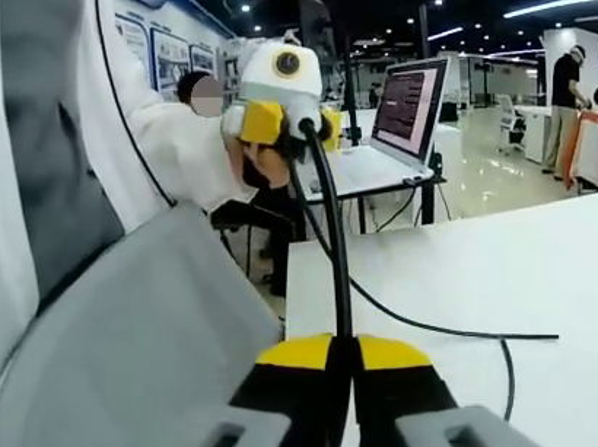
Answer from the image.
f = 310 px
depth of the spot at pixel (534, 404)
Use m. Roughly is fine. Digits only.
0.2
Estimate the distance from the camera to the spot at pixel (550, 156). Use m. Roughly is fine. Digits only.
2.7
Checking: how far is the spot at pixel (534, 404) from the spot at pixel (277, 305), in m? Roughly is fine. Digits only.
1.5
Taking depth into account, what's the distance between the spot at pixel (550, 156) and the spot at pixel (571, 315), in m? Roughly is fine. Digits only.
3.6
